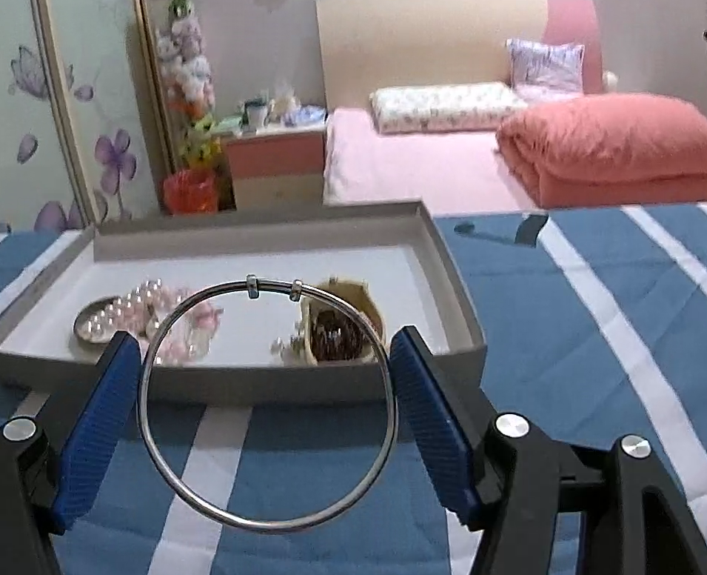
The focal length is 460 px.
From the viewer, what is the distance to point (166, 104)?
2.089 m

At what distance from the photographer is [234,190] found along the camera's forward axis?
2.004m

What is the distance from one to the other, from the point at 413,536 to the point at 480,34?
7.265 ft

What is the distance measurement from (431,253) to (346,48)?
1890 millimetres

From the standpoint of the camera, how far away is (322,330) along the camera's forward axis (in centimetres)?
27.8

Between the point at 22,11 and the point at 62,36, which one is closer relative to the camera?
the point at 22,11

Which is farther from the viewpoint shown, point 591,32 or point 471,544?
point 591,32

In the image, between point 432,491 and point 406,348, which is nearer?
point 406,348

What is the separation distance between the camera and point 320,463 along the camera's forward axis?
8.75 inches

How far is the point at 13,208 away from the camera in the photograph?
1091 millimetres

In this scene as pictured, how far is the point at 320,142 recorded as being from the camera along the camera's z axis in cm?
188.4

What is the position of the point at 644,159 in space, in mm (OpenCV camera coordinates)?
(790, -292, 1001)

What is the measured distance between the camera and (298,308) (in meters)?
0.335

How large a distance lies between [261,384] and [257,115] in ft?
6.309

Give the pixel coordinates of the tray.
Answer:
[46,375]

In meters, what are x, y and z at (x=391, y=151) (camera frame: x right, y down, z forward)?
(0.145, -0.474, 1.573)

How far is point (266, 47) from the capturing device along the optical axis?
6.436 ft

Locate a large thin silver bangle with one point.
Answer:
(268, 525)

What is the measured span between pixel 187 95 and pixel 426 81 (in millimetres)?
1136
